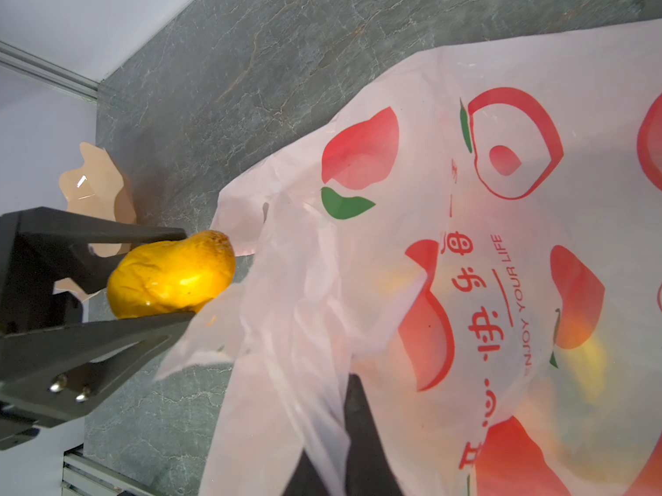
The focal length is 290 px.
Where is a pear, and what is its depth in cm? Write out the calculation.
Location: (171, 273)
Edges: (163, 241), (179, 311)
Apparent size = √((179 − 163)² + (311 − 241)²) = 72 px
Real size ≈ 3.9 cm
Distance from the camera = focal length × real size / apparent size = 290 × 3.9 / 72 = 15.7 cm
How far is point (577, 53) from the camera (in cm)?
20.8
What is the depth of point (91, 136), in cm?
66.5
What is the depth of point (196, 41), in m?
0.461
